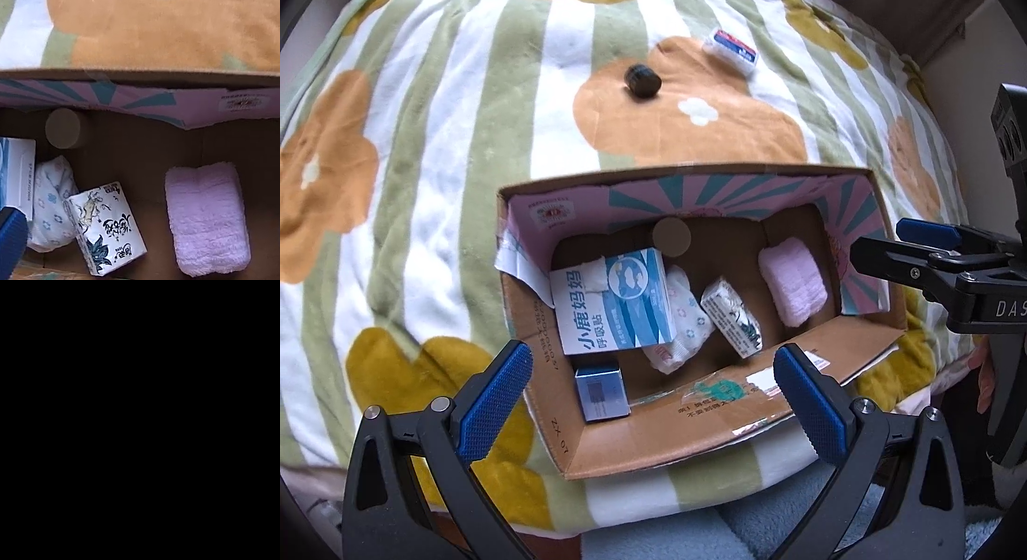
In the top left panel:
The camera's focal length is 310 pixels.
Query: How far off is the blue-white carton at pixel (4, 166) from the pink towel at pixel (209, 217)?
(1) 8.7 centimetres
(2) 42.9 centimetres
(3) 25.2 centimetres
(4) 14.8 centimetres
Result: (4) 14.8 centimetres
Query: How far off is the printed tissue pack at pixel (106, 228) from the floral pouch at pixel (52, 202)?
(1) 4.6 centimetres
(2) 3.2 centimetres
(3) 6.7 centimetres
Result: (1) 4.6 centimetres
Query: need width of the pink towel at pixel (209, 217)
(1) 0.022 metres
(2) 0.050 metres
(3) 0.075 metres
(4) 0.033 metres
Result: (2) 0.050 metres
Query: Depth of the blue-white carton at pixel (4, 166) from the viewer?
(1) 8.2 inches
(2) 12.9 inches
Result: (1) 8.2 inches
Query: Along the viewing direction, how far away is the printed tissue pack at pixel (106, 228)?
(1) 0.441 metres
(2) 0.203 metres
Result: (2) 0.203 metres
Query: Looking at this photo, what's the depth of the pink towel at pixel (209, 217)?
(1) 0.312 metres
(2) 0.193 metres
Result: (2) 0.193 metres
